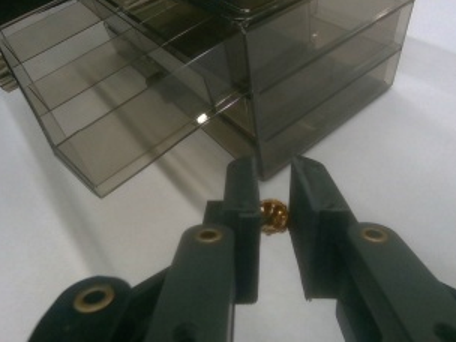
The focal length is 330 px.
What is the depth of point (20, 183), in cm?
23.7
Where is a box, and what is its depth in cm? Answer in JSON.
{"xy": [317, 50], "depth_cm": 16.8}
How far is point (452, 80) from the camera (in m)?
0.25
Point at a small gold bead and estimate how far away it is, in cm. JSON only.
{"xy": [272, 216], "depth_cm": 8.8}
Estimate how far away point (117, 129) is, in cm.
12.5
